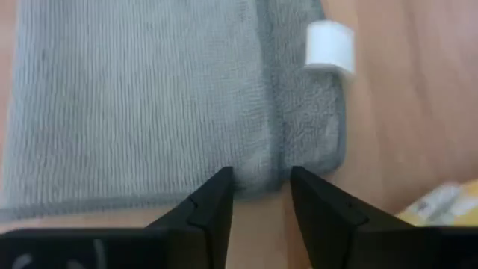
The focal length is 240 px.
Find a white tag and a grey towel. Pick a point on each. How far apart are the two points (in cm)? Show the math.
White tag: pixel (329, 48), depth ≈ 11.7 cm
Grey towel: pixel (142, 97), depth ≈ 11.5 cm
Difference across the image ≈ 9.4 cm
Depth difference = 11.7 - 11.5 = 0.2 cm
Total distance = √(difference across the image² + depth difference²) = √(9.4² + 0.2²) = 9.4 cm
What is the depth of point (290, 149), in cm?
11.2
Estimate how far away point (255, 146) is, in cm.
11.0
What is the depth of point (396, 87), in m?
0.120
